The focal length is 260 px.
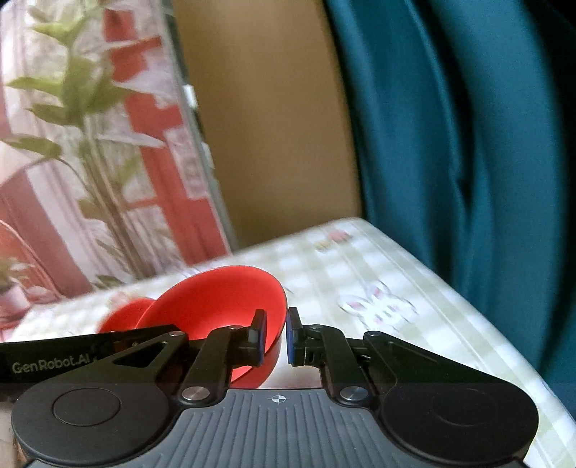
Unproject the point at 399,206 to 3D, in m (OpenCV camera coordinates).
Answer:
(0.245, -0.091, 0.490)

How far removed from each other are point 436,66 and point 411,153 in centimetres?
17.2

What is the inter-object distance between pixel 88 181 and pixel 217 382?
590 mm

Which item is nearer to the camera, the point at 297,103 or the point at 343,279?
the point at 343,279

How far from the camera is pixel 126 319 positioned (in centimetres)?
36.7

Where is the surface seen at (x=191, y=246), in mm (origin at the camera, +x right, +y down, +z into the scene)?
(-187, -14, 582)

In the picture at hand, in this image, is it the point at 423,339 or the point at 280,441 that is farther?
the point at 423,339

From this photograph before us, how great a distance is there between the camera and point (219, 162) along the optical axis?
526mm

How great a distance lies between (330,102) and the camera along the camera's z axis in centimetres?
48.5

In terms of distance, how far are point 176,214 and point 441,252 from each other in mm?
537

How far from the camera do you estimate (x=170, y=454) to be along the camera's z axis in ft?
0.120

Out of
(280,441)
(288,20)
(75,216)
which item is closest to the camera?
(280,441)

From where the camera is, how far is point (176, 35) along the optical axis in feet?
1.232

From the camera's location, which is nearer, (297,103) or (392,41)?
(392,41)

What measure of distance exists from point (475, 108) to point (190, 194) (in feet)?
1.753

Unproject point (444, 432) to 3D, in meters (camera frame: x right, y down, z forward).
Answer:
(0.034, 0.036, 0.037)

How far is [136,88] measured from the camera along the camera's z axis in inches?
15.88

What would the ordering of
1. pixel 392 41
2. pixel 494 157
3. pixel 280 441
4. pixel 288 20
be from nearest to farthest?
pixel 280 441, pixel 494 157, pixel 392 41, pixel 288 20

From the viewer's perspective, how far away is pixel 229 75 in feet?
1.440

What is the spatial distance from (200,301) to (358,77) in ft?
1.605

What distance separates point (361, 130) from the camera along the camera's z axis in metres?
0.499

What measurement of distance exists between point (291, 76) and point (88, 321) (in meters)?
0.643

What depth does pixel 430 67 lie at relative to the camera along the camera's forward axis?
29.9 centimetres
